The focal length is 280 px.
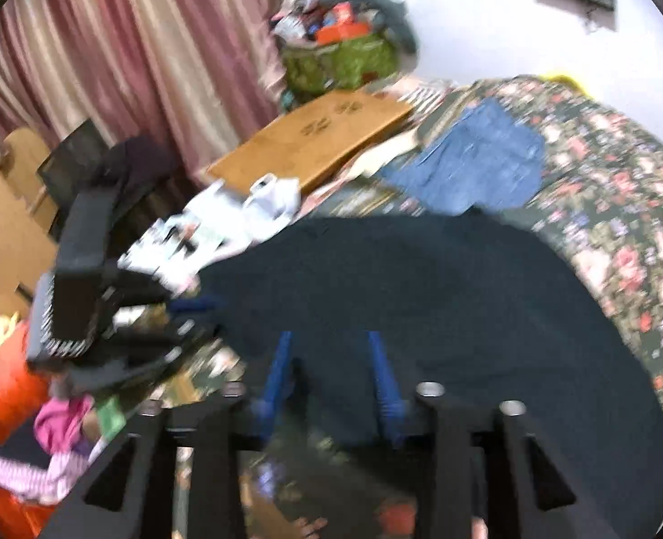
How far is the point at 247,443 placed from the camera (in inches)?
2.49

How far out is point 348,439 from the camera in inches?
4.77

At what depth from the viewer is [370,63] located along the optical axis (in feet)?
3.97

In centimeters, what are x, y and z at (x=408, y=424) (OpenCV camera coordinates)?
(2.1, 4.2, 6.6)

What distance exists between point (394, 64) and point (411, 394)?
1.82 metres

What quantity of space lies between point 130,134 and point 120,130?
68 millimetres

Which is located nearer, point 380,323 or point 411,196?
point 380,323

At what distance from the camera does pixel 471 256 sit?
0.20 meters

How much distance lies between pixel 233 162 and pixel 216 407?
0.71 meters

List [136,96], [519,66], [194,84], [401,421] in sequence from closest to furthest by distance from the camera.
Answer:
[401,421]
[519,66]
[136,96]
[194,84]

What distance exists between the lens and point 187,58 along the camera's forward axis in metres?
1.02

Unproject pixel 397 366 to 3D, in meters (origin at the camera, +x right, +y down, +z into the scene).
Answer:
(0.023, 0.034, 0.091)

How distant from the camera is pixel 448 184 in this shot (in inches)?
16.58

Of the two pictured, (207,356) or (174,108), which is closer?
(207,356)

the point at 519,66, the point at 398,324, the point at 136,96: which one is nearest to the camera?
the point at 398,324

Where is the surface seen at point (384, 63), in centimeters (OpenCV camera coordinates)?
(30.9, -118.0, 127.3)

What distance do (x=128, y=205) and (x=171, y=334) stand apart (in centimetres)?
120.0

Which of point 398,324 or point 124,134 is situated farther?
point 124,134

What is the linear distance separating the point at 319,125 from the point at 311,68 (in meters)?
1.00

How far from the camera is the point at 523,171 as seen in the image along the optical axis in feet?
1.32

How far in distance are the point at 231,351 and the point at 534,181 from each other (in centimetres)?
52.0

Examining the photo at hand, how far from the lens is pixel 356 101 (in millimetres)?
731

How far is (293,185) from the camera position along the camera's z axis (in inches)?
19.91
